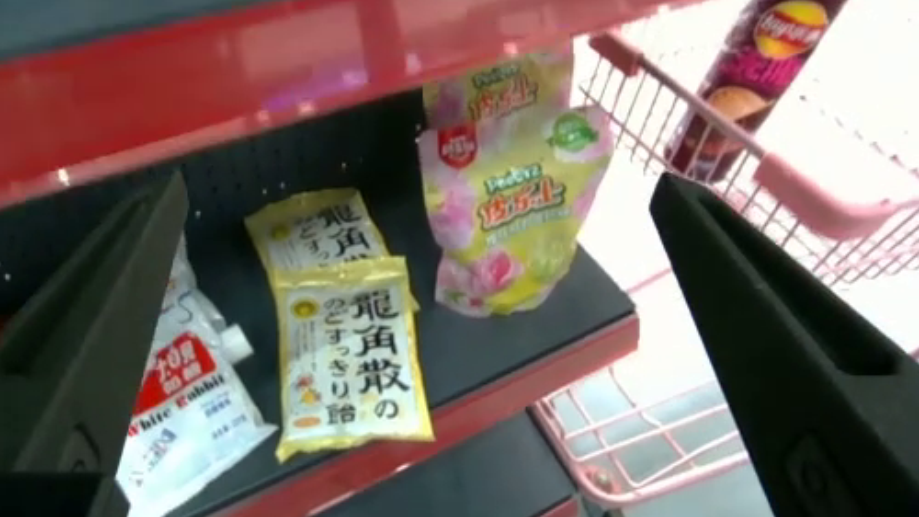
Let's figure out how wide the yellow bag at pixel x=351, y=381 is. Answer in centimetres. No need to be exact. 12 centimetres
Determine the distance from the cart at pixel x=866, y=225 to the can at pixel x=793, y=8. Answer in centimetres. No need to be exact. 19 centimetres
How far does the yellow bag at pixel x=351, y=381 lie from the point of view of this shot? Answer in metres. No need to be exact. 0.53 metres
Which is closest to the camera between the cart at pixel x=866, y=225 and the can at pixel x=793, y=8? the cart
